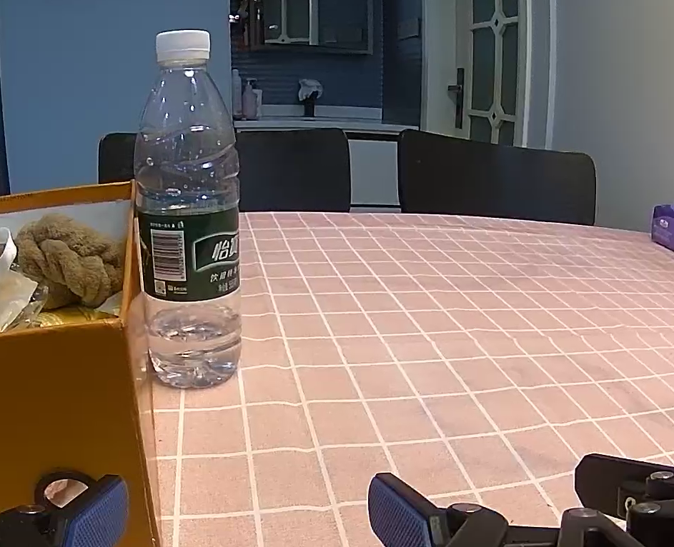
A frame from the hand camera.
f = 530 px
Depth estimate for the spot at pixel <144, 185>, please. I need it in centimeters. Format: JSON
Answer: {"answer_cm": 30.6}
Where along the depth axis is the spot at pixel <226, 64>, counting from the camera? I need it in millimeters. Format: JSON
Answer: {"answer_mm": 1860}
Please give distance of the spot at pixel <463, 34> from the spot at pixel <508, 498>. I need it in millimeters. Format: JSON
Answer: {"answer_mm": 2022}
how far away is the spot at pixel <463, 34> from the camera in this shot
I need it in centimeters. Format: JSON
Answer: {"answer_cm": 194.5}
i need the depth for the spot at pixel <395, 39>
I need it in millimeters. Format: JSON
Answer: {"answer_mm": 2322}
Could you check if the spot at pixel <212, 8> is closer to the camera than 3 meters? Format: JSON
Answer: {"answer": true}
